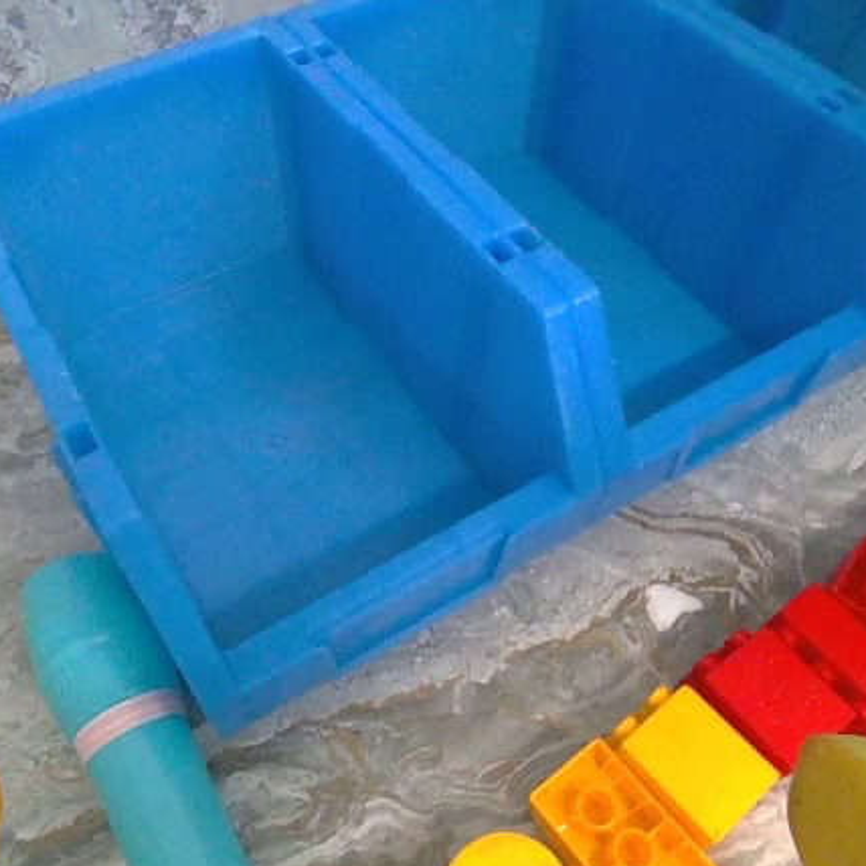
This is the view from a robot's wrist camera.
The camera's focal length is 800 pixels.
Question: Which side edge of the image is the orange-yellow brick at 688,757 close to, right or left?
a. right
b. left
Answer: a.

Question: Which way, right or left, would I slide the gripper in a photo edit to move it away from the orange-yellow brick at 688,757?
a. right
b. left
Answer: b.

